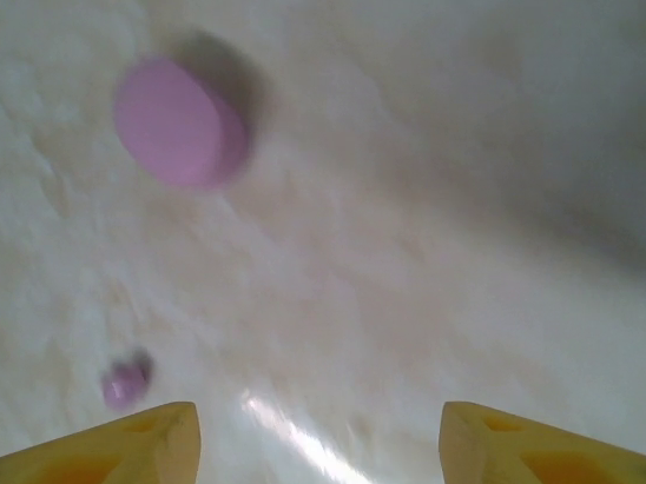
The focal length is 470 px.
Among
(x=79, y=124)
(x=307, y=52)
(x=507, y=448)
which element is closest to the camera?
(x=507, y=448)

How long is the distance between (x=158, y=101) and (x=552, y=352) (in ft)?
0.545

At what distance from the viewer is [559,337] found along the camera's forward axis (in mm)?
148

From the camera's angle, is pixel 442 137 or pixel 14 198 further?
pixel 14 198

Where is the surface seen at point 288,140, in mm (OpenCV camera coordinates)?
(-14, -40, 185)

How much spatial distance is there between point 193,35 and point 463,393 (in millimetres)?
183

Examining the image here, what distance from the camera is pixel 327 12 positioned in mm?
179

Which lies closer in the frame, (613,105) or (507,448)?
(507,448)

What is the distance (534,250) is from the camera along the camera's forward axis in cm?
15.0

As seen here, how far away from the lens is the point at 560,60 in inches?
5.83

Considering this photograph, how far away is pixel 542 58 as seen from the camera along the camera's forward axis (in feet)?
0.492

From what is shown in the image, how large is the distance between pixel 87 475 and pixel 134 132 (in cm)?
14.3

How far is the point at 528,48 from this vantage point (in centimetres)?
15.2

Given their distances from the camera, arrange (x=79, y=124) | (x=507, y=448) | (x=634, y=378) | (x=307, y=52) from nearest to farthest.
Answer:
1. (x=507, y=448)
2. (x=634, y=378)
3. (x=307, y=52)
4. (x=79, y=124)

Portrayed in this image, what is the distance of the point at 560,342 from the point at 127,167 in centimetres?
19.4

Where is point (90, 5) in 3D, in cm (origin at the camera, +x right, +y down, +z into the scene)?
(-11.5, -11.7, 22.8)

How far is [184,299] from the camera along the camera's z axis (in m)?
0.204

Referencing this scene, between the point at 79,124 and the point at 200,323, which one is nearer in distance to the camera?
the point at 200,323

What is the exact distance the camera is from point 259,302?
190 millimetres

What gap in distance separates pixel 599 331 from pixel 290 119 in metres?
0.132

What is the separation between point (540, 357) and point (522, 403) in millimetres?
16

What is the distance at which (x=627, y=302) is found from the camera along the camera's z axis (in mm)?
140

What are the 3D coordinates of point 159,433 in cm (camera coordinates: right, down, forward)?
(-2.7, 3.1, 7.4)
